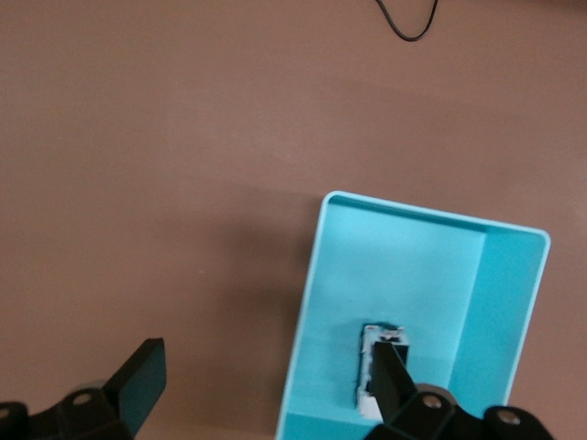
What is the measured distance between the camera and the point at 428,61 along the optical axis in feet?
1.454

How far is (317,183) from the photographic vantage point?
1.493 ft

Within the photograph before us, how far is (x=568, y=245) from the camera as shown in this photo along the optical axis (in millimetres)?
472

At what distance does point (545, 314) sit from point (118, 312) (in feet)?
1.890

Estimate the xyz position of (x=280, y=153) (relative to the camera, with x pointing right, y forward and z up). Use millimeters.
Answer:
(-20, 450, 86)

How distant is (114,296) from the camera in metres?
0.463

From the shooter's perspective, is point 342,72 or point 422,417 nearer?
point 422,417

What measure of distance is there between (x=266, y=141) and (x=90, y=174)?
0.227 m

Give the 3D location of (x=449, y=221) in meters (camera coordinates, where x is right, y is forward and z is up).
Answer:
(0.199, 0.458, 0.000)

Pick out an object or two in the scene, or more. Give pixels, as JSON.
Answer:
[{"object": "jeep toy", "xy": [367, 370]}]

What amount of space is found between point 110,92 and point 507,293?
0.532 metres

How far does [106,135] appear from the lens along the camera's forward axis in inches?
17.37

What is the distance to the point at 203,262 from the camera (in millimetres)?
462

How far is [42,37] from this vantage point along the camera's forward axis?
1.400ft

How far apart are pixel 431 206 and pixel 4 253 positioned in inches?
21.91

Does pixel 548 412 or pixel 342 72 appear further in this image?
pixel 548 412

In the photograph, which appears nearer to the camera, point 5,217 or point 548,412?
point 5,217

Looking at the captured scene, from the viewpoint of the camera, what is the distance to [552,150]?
459mm
